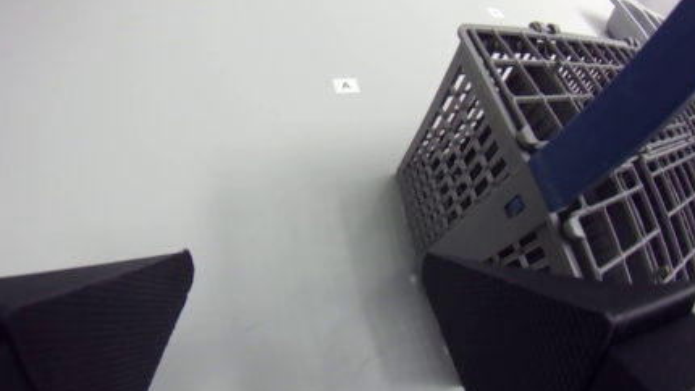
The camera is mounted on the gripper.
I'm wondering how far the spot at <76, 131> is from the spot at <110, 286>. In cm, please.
21.6 cm
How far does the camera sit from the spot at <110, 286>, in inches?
2.4 in
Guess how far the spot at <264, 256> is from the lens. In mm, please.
199 mm
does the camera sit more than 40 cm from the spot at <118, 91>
No
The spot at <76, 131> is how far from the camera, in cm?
20.7 cm
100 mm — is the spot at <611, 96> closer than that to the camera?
Yes
